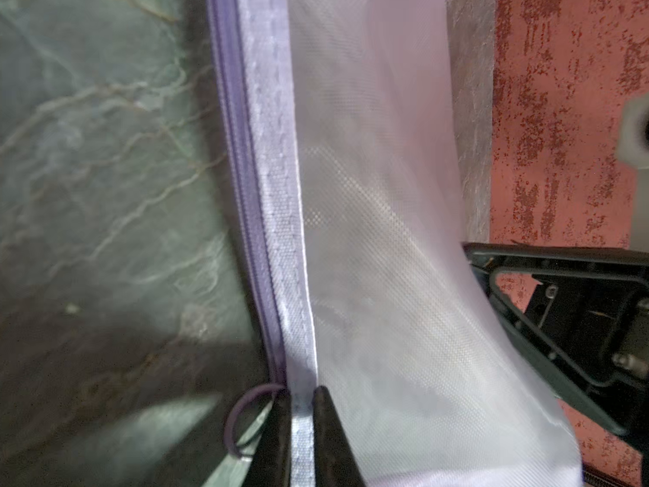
What's the camera depth reading for the surface at (157,427)?
A) 2.7in
B) 9.4in
C) 4.1in
D) 6.2in
Answer:
A
Measure how far the surface at (24,44) and the surface at (137,311) are from each other.
A) 8.1in
B) 4.0in
C) 1.9in
D) 16.5in
Answer:
C
Tell me which of the surface at (594,367) and the surface at (187,481) sits nearer to the lens.
A) the surface at (187,481)
B) the surface at (594,367)
Answer:
A
depth from camera for the surface at (258,302)
A) 16.2in
B) 7.5in
C) 34.9in
D) 3.5in
Answer:
D
